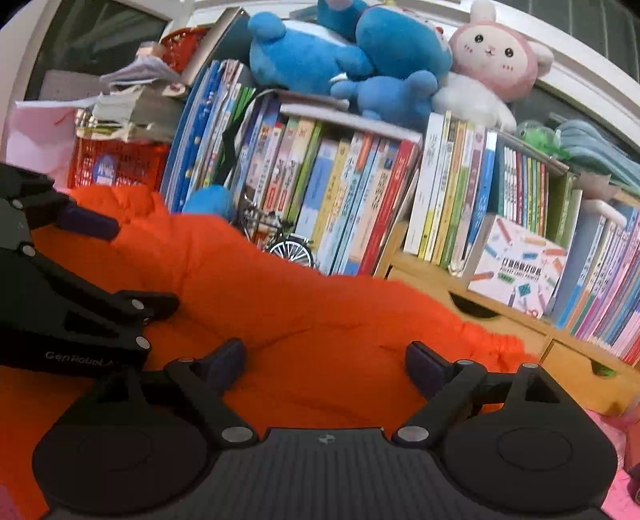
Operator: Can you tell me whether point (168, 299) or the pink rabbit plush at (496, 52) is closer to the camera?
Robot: Point (168, 299).
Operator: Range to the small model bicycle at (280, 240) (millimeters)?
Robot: 410 mm.
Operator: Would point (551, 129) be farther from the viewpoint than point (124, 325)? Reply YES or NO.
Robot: YES.
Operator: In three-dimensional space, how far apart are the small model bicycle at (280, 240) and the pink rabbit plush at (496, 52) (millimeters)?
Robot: 450 mm.
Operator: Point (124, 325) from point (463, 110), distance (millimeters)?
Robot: 454 mm.
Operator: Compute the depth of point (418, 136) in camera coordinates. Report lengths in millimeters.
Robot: 324 mm.
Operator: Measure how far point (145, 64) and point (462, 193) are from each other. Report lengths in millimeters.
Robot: 520 mm.
